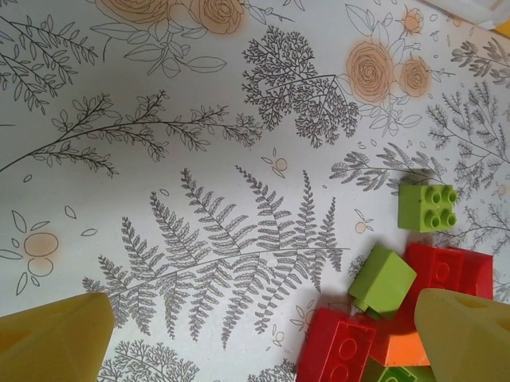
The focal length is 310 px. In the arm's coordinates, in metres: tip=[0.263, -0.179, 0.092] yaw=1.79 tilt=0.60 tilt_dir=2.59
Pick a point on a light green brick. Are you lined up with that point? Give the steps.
Light green brick: at (374, 370)
Spot straight below the gripper: (199, 252)
Error right in the picture ≈ 0.107 m
Error up in the picture ≈ -0.086 m
Picture right, in the arm's axes = (cos(yaw), sin(yaw)) = (cos(1.79), sin(1.79)) = (-0.217, 0.976)
Picture up, in the arm's axes = (-sin(yaw), cos(yaw)) = (-0.976, -0.217)
Move = error right × picture right + error up × picture up = 0.107 × (-0.217, 0.976) + (-0.086) × (-0.976, -0.217) = (0.061, 0.123) m
New position = tip + move = (0.263, -0.179) + (0.061, 0.123) = (0.324, -0.056) m
Length of the move = √(0.061² + 0.123²) = 0.137 m
Lined up (within 0.02 m)? 0.137 ≥ 0.02, so no
